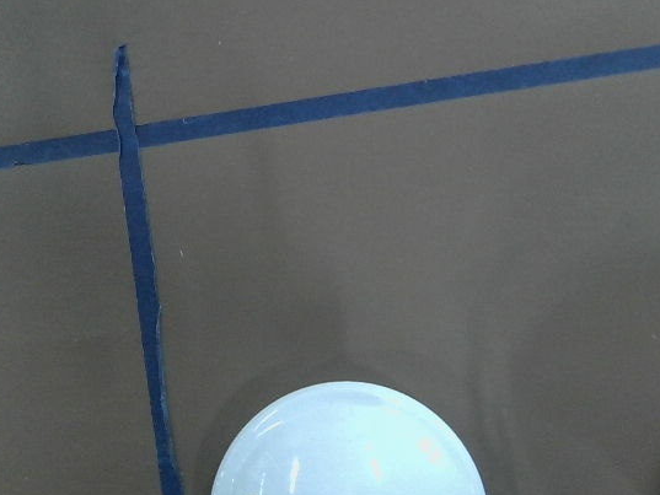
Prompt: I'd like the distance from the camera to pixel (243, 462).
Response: roughly 22.5 centimeters

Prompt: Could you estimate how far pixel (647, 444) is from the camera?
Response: roughly 23.0 centimeters

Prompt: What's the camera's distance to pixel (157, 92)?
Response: roughly 24.4 centimeters

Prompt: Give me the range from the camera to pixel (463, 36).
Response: roughly 23.5 centimeters

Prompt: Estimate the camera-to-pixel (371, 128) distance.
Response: roughly 23.7 centimeters

